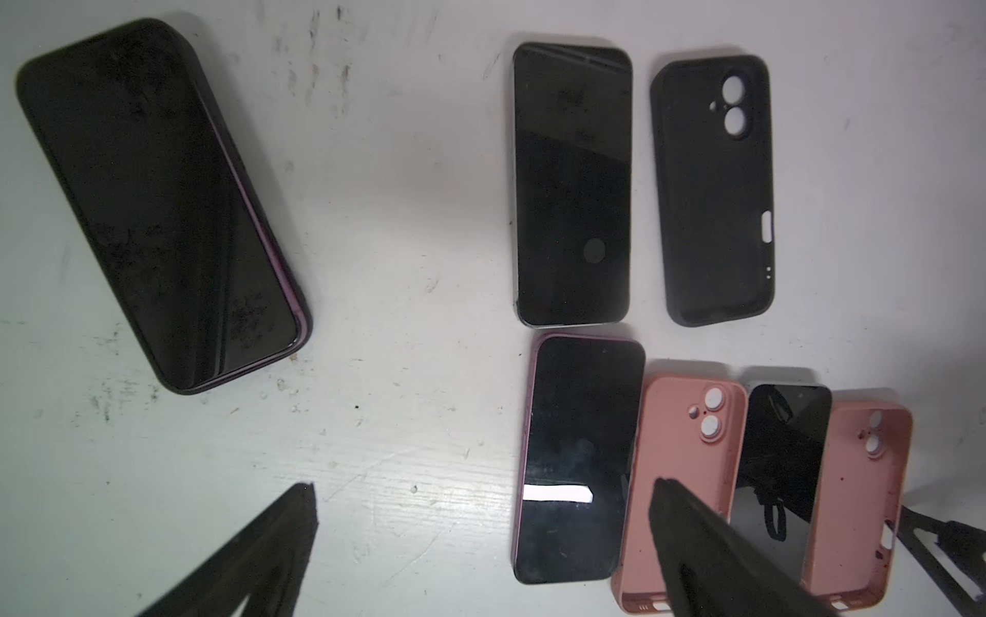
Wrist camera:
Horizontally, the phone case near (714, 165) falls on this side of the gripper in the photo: right
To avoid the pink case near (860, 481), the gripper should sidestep left.
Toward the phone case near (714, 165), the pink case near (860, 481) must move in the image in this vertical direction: up.
